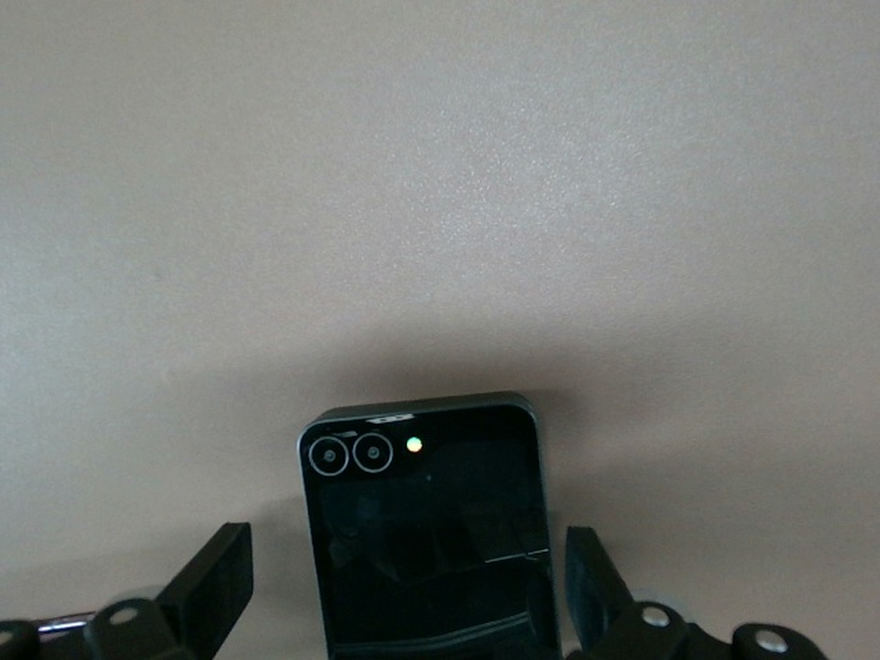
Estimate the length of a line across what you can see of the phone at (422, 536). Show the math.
Physical size ≈ 6.9 cm
Endpoints: (313, 547), (546, 524)
Size in pixels = √((546 - 313)² + (547 - 524)²) = 234 px
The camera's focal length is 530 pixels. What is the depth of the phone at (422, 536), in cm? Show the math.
Distance = focal length × physical size / size in pixels = 530 × 6.9 / 234 = 15.6 cm
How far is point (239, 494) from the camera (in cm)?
17.6
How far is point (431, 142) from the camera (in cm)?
16.0
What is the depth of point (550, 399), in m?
0.17
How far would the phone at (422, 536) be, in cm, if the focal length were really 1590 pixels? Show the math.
Distance = focal length × physical size / size in pixels = 1590 × 6.9 / 234 = 46.9 cm
